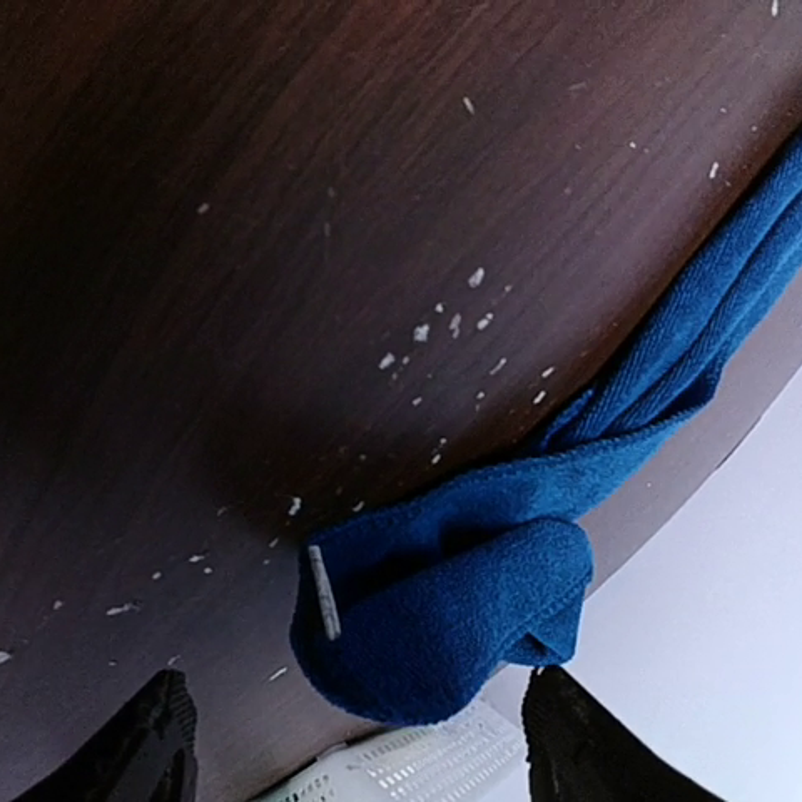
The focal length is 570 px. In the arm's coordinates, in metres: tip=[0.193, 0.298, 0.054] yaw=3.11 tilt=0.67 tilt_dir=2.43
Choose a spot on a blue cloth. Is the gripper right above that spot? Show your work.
Blue cloth: at (461, 580)
Going straight down, the gripper lands at: (249, 522)
Gap right in the picture ≈ 0.041 m
Gap up in the picture ≈ -0.026 m
Picture right, in the arm's axes = (cos(yaw), sin(yaw)) = (cos(3.11), sin(3.11)) = (-1.000, 0.032)
Picture up, in the arm's axes = (-sin(yaw), cos(yaw)) = (-0.032, -1.000)
Move = gap right × picture right + gap up × picture up = 0.041 × (-1.000, 0.032) + (-0.026) × (-0.032, -1.000) = (-0.040, 0.027) m
Goal = tip + move = (0.193, 0.298) + (-0.040, 0.027) = (0.153, 0.325) m
Distance to move = √((-0.040)² + 0.027²) = 0.048 m
Lined up (within 0.02 m)? 0.048 ≥ 0.02, so no
